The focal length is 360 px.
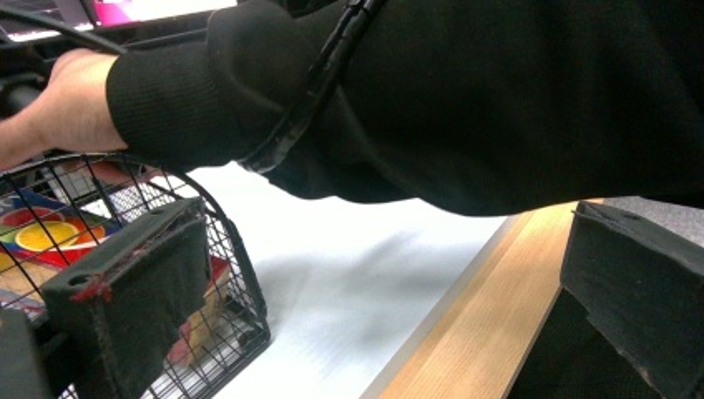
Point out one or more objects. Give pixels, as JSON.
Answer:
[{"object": "basket", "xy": [224, 241]}]

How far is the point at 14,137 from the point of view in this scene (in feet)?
0.560

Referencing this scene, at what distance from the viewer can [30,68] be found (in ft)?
0.699

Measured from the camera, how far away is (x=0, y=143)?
0.562ft

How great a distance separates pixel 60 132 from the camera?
6.48 inches

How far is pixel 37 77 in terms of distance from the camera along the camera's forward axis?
218mm

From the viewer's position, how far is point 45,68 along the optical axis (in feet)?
0.734

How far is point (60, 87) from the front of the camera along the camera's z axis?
0.523ft
